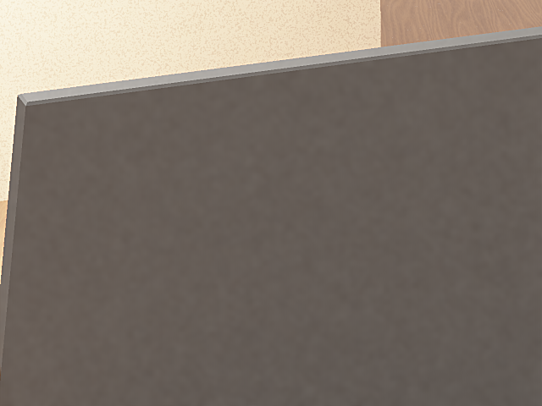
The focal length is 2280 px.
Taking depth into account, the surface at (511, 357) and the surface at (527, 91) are 14.2 cm apart.
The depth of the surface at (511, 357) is 101.1 cm.
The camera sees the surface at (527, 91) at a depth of 92.6 cm.
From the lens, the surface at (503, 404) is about 102.7 cm away.
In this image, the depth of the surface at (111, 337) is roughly 89.3 cm.
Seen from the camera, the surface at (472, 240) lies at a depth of 95.9 cm.
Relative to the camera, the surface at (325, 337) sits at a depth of 94.9 cm.
